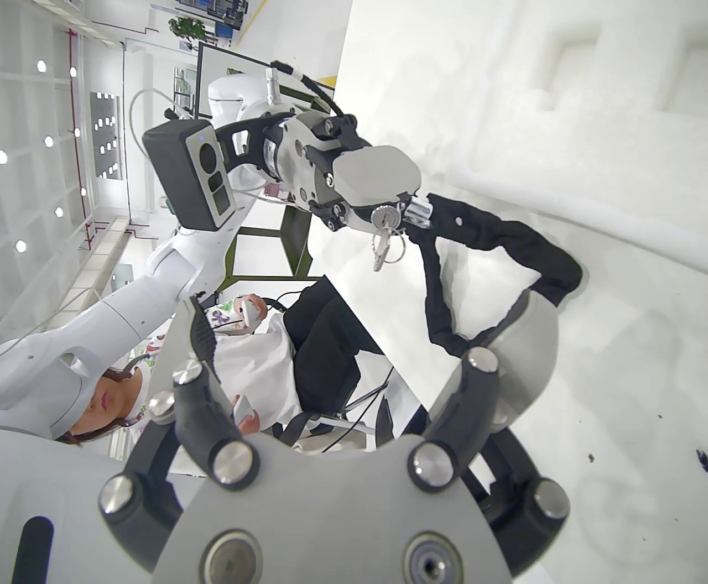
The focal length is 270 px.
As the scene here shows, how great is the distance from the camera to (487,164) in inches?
8.85

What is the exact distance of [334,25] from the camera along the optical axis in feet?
5.871

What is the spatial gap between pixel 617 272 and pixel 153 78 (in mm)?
7367

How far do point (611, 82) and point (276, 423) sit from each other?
0.933 metres

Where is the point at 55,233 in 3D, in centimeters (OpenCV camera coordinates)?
(-523.8, -93.1, 449.1)

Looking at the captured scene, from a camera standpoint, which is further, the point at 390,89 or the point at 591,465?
the point at 390,89

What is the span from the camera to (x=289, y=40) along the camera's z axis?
256.2 centimetres

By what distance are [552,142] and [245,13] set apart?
245.37 inches

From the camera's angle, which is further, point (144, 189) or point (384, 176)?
point (144, 189)

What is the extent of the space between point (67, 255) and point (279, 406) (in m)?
6.467

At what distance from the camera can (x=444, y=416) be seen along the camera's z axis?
6.4cm

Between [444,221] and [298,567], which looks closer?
[298,567]

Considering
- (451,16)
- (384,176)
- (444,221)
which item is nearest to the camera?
(384,176)

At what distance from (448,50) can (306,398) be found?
0.832 meters

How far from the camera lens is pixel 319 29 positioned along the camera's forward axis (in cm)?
198.5

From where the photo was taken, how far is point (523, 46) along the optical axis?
0.191 m

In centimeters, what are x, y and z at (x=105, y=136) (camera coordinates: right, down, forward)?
(-473.2, -294.1, 493.0)

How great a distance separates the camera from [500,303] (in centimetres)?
26.1

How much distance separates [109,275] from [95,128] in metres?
2.915

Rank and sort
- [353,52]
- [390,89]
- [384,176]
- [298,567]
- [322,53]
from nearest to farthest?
1. [298,567]
2. [384,176]
3. [390,89]
4. [353,52]
5. [322,53]

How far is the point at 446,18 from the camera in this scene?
285 mm

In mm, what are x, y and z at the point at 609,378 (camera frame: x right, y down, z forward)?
(203, 72, 186)

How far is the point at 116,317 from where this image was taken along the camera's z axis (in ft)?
1.275
